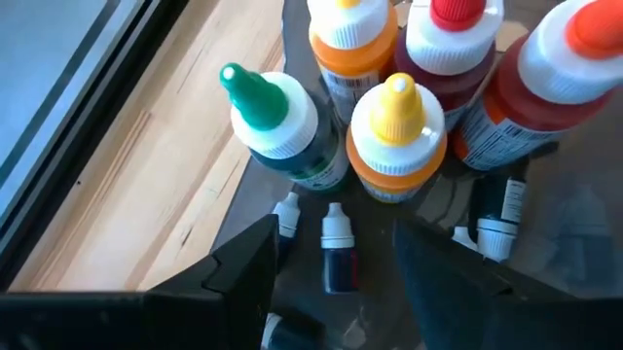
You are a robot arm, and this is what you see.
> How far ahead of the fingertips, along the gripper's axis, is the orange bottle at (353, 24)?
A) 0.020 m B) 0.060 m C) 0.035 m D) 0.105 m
A) 0.020 m
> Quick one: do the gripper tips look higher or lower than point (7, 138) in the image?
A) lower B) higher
A) lower
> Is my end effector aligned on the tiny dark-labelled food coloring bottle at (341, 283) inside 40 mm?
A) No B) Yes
A) No
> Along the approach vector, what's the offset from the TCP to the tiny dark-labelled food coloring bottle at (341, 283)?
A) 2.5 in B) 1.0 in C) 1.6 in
C) 1.6 in
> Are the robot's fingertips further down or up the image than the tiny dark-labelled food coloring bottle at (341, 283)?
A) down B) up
B) up
